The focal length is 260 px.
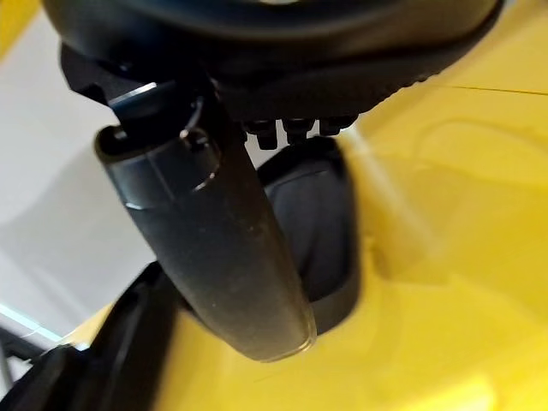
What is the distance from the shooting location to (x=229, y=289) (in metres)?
0.069

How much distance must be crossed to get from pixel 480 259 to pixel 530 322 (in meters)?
0.037

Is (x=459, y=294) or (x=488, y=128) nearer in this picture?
(x=459, y=294)

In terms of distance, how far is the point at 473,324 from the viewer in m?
0.117

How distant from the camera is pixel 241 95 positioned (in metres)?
0.061

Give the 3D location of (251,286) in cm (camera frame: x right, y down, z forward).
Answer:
(-0.6, 2.1, 7.1)

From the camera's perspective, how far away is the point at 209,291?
0.069m

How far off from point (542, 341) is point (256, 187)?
0.127m

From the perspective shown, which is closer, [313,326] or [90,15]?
[90,15]

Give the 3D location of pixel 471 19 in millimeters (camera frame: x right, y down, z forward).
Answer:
(36, -34, 47)

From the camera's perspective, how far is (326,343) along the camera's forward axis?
157 mm

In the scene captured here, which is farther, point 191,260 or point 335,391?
point 335,391

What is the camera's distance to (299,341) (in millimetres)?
88

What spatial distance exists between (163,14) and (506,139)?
0.748 ft

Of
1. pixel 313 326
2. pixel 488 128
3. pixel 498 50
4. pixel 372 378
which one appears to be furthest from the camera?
pixel 498 50

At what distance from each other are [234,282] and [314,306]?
0.112m

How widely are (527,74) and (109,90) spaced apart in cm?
31.1

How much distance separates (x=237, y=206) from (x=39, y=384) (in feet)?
1.149

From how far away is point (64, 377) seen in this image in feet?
0.845

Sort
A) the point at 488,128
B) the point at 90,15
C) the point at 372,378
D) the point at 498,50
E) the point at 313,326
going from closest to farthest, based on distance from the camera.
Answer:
the point at 90,15
the point at 313,326
the point at 372,378
the point at 488,128
the point at 498,50

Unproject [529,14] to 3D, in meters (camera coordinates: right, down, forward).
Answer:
(0.299, -0.226, 0.293)

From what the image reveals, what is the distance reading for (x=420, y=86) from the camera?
336mm

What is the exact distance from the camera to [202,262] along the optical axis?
0.209ft
